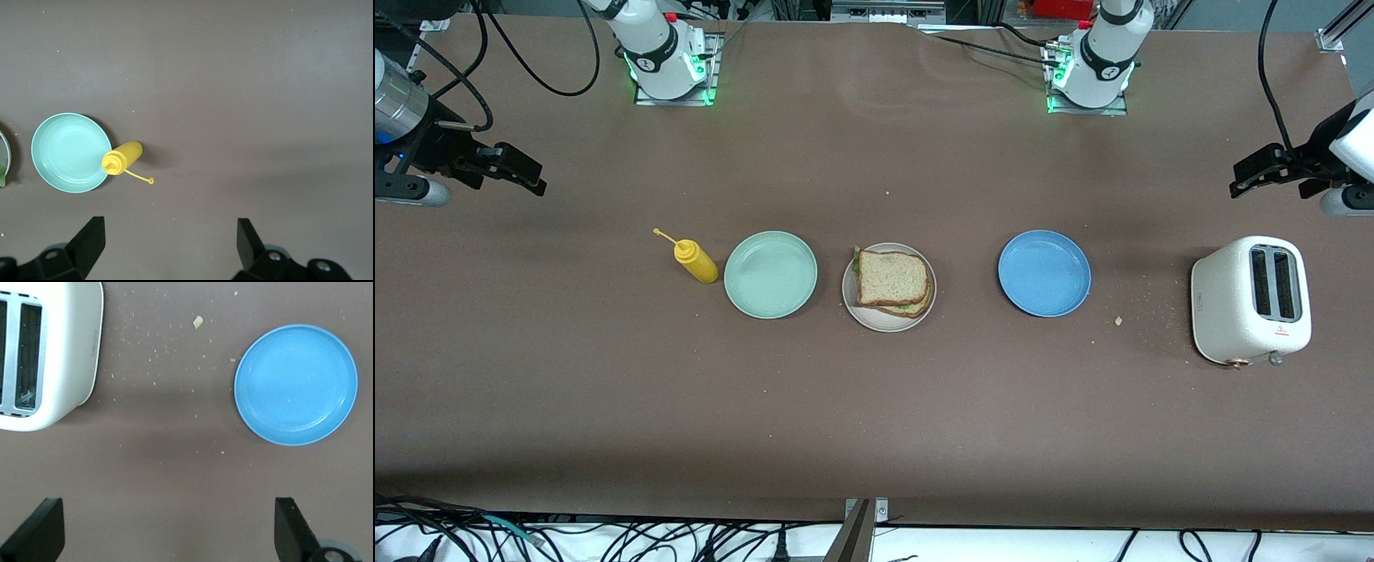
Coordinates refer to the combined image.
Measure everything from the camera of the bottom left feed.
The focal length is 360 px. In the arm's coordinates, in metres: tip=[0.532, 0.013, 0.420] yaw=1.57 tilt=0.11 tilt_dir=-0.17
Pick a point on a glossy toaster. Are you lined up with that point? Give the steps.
Glossy toaster: pixel (29, 350)
Where the gripper would land: (191, 355)
Offset right in the image ≈ -0.206 m
Offset up in the image ≈ 0.031 m
Image right, in the arm's axes = (cos(yaw), sin(yaw)) = (cos(1.57), sin(1.57)) = (0.001, 1.000)
Image up, in the arm's axes = (-sin(yaw), cos(yaw)) = (-1.000, 0.001)
Move = offset right × image right + offset up × image up = -0.206 × (0.001, 1.000) + 0.031 × (-1.000, 0.001) = (-0.031, -0.206) m
New position = tip + move = (0.532, 0.013) + (-0.031, -0.206) = (0.501, -0.193) m
Length of the move = √((-0.031)² + (-0.206)²) = 0.208 m
Lined up (within 0.02 m)? 0.208 ≥ 0.02, so no
